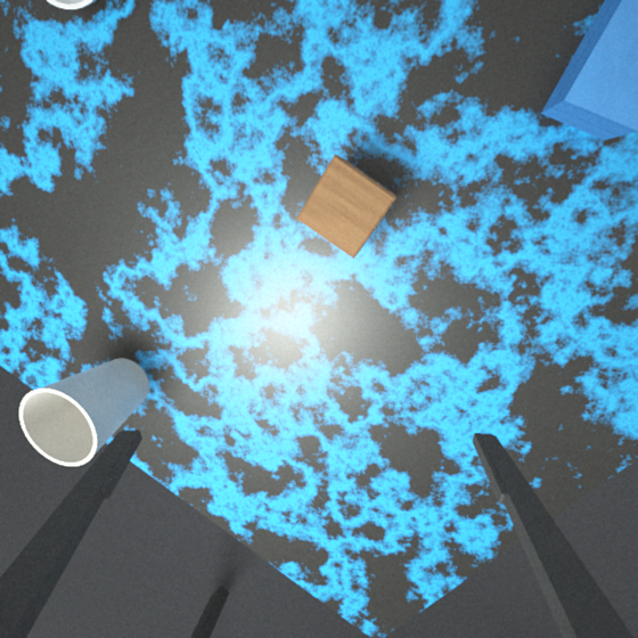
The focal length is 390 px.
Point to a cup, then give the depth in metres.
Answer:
(97, 400), 0.337 metres

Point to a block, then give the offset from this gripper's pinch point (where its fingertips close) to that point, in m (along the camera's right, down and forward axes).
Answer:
(602, 75), offset (0.164, -0.174, 0.098)

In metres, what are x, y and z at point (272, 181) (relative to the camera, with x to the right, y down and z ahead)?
(-0.038, -0.112, 0.321)

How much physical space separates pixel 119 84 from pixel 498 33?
29.0cm

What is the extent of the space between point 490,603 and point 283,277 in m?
1.37

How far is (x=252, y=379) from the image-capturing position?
0.38 metres

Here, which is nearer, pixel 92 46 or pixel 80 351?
pixel 92 46

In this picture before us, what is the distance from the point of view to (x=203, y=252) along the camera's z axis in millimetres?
353

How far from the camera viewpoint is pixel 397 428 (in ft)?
1.20

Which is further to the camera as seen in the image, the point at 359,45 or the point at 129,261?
the point at 129,261

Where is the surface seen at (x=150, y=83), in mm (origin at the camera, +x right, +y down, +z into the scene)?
(-136, -190, 317)

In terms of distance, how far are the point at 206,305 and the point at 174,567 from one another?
4.926 ft

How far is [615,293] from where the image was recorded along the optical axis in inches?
11.53

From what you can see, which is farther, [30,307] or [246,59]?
[30,307]

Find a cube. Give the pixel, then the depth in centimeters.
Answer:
[345,206], 26.6 centimeters

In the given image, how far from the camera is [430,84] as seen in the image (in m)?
0.28

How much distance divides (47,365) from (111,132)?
0.858ft

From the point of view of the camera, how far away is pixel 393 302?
1.084 feet

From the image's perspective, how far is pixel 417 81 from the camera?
0.28 meters

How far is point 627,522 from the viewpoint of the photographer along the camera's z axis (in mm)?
1029
